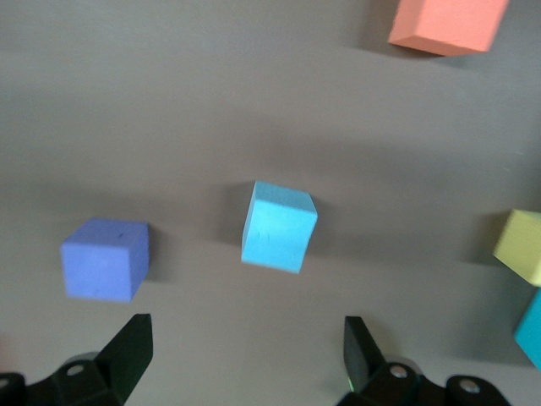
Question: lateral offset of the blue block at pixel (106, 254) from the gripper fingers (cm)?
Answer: It comes to 14.4 cm left.

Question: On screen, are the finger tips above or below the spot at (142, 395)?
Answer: In the picture, the finger tips are above the spot at (142, 395).

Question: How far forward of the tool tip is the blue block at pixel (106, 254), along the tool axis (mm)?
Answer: Approximately 143 mm.

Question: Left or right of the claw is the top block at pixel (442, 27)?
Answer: I'd say right.

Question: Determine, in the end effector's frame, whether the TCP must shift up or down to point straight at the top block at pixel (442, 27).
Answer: Move up.

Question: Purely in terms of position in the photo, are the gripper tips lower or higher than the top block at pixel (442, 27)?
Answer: In the photo, the gripper tips appear lower than the top block at pixel (442, 27).

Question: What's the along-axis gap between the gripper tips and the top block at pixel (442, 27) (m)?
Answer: 0.100 m.

